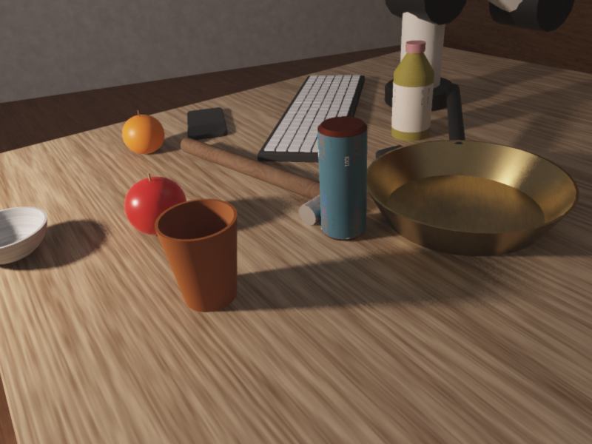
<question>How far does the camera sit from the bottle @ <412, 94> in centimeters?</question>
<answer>77.2cm</answer>
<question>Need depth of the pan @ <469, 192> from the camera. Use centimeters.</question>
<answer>64.7cm</answer>
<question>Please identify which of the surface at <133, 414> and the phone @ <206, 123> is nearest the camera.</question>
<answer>the surface at <133, 414></answer>
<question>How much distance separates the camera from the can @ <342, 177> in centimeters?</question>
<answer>52.9cm</answer>
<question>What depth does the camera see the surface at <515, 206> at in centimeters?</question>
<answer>61.0cm</answer>
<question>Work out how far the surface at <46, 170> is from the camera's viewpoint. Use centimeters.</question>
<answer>80.3cm</answer>
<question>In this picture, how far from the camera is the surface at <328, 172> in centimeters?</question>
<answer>53.4cm</answer>
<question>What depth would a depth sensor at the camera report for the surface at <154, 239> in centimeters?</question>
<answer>60.5cm</answer>
